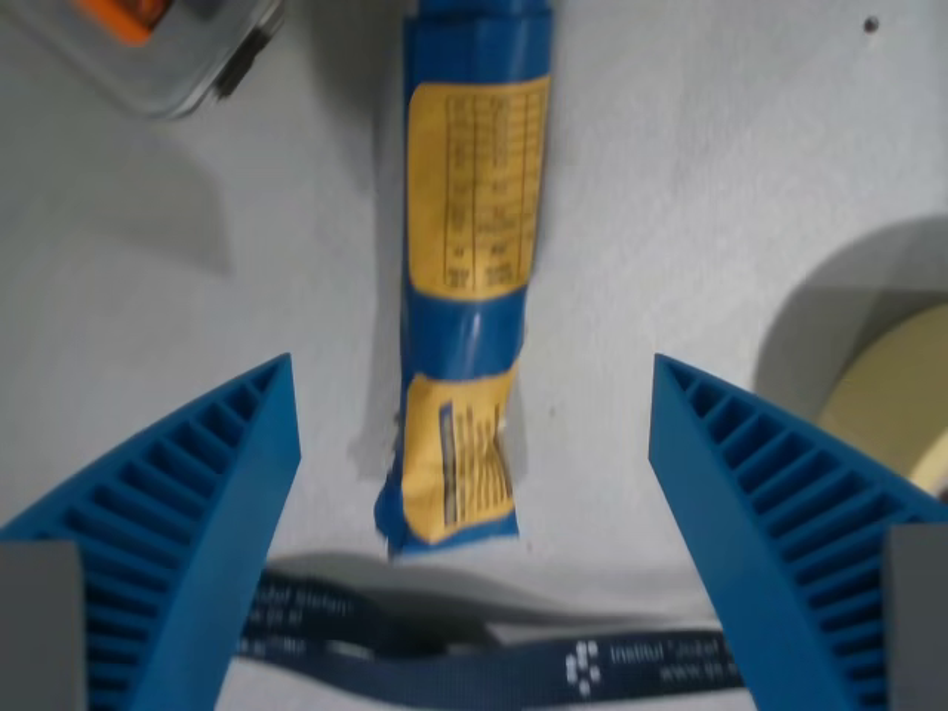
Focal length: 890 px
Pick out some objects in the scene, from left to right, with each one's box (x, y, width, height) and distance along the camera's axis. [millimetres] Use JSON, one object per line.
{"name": "clear plastic case", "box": [0, 0, 283, 118], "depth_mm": 201}
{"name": "dark blue lanyard", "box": [238, 573, 506, 138], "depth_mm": 272}
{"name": "blue and yellow packet", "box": [375, 0, 178, 553], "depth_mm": 192}
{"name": "cream round object", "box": [819, 305, 129, 191], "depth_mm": 234}

